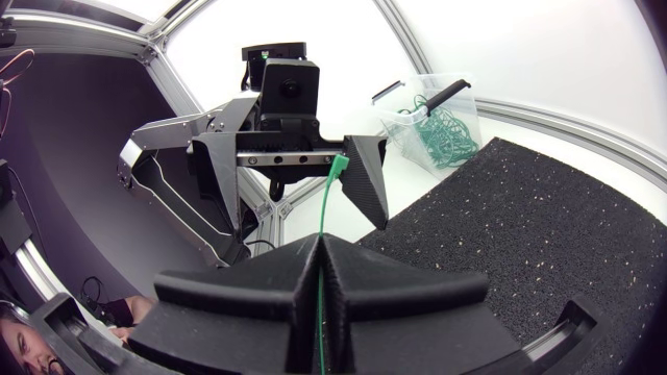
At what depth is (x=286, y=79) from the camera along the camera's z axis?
0.17 metres

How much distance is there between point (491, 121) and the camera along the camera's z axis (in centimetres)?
50.6

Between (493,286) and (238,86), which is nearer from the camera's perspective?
(493,286)

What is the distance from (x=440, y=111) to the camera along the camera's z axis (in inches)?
16.28

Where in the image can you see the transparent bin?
[438,104]

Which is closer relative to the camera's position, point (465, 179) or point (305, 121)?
point (305, 121)

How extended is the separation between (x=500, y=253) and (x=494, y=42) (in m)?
0.47

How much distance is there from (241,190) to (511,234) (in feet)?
2.45

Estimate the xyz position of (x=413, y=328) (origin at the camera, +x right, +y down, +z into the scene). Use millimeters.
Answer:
(17, 29, 36)

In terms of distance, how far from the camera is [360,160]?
0.535 ft

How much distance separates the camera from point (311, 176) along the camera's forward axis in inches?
7.79

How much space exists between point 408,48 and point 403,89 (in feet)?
0.66

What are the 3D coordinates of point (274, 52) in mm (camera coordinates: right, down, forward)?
(-49, -124, 212)

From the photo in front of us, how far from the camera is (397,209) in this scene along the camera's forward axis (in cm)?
48.3

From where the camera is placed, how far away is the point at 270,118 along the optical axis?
17.9 cm

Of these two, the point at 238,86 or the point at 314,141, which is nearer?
the point at 314,141

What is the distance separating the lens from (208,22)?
0.59 meters

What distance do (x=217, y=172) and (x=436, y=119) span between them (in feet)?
1.35
